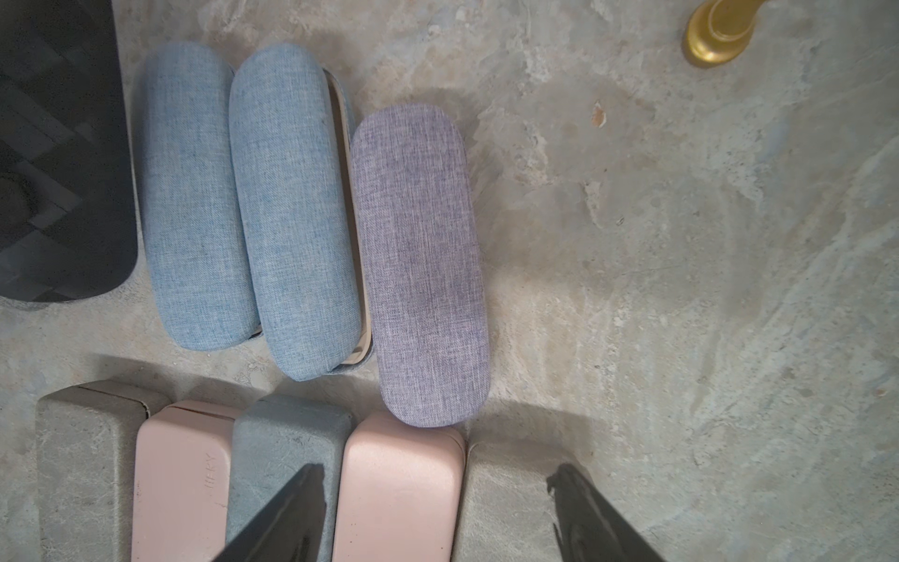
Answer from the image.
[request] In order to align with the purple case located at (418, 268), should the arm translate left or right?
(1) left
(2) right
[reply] (1) left
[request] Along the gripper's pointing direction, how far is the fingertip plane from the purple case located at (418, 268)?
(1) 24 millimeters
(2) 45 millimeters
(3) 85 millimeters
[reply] (3) 85 millimeters
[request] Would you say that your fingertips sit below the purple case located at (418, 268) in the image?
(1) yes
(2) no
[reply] (1) yes
